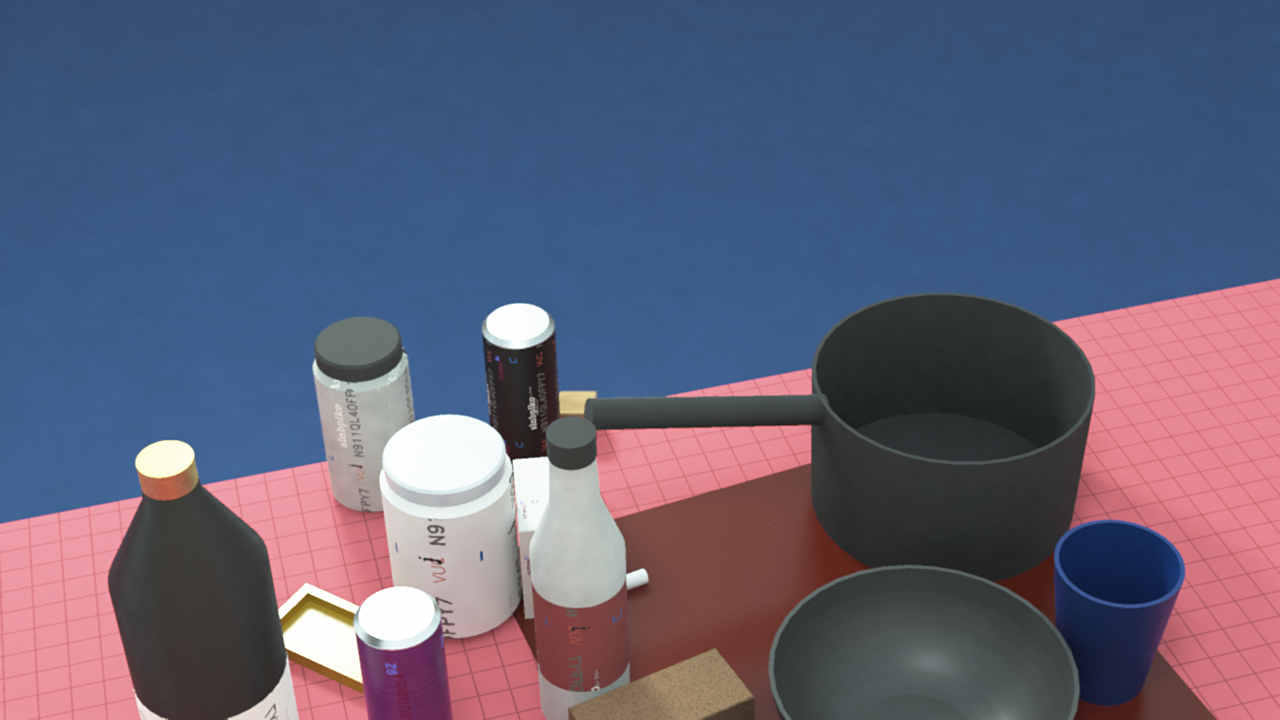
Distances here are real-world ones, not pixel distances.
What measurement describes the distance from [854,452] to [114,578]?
20.63 inches

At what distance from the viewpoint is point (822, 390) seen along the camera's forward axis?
4.773 ft

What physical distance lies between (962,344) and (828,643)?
0.303 metres

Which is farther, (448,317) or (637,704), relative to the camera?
(448,317)

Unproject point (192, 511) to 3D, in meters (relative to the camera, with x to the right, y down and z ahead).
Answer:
(-0.238, 0.080, 1.046)

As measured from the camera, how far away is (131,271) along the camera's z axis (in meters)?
3.157

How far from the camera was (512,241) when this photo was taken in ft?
10.508

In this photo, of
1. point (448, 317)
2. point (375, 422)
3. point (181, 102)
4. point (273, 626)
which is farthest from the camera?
point (181, 102)

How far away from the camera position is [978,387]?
151.7cm

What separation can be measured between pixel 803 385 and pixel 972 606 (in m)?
0.320

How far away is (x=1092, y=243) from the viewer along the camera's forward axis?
124.55 inches

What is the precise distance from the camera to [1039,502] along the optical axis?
53.65 inches

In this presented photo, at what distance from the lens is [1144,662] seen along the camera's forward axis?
4.185 feet

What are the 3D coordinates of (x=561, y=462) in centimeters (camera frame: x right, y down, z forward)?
(-4.7, 6.1, 116.9)

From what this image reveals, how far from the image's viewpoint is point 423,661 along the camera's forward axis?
1.190 metres

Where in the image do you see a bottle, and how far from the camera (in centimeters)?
[577, 578], 120.5 centimeters

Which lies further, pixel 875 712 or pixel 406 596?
pixel 875 712

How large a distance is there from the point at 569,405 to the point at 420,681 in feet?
1.212
